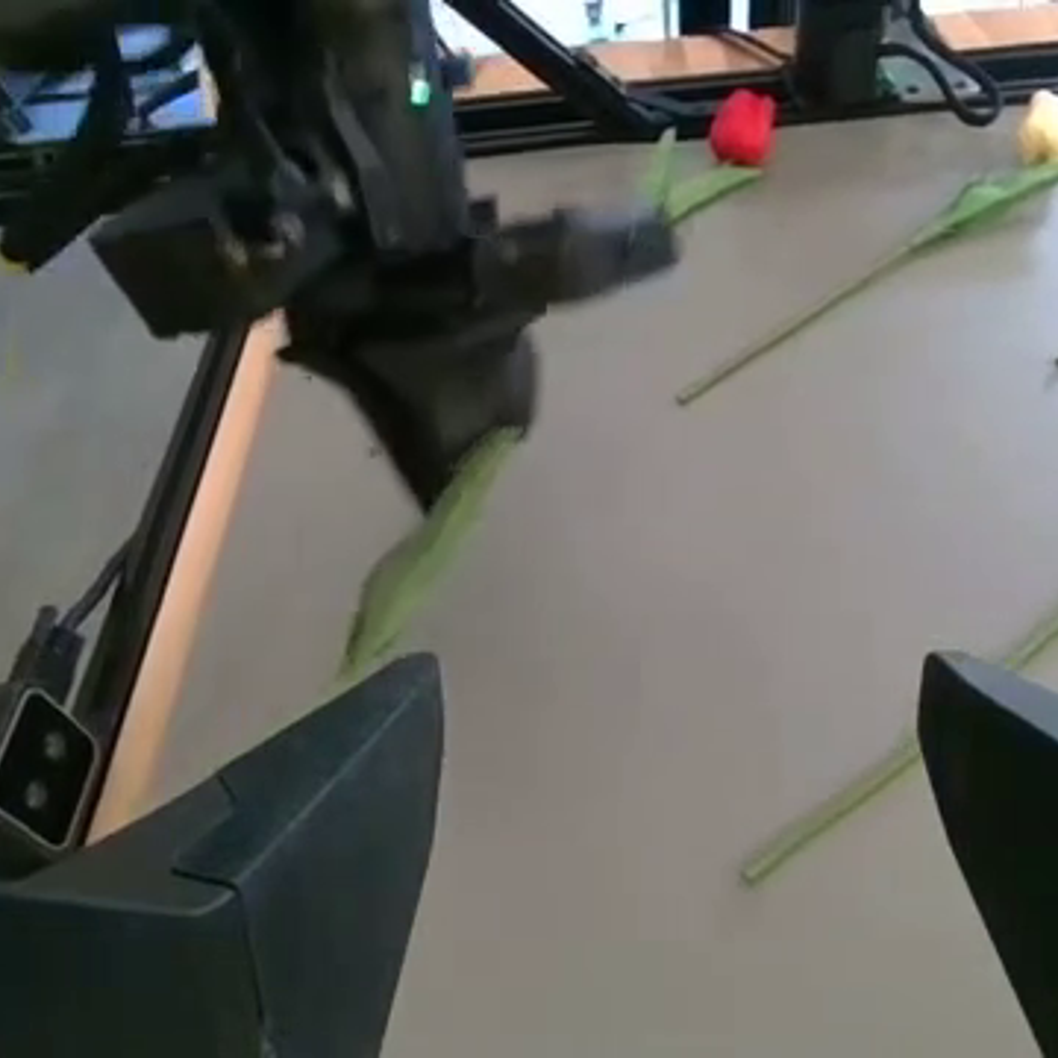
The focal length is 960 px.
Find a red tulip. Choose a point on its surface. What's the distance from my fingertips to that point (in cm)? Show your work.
Where the fingertips would meet: at (706, 693), depth: about 10.9 cm
Red tulip: at (747, 116), depth: about 58.1 cm
Ahead = object depth - fingertip depth = 58.1 - 10.9 = 47.2 cm
Right of the fingertips: about 7.1 cm
Down from the fingertips: about -27.1 cm
Total distance = sqrt(ahead^2 + right^2 + down^2) = sqrt(47.2^2 + 7.1^2 + (-27.1)^2) = 54.9 cm
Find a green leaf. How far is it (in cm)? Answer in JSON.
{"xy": [401, 583], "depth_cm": 31.3}
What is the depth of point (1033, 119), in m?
0.559
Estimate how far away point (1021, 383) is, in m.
0.450
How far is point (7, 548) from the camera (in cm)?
164.1
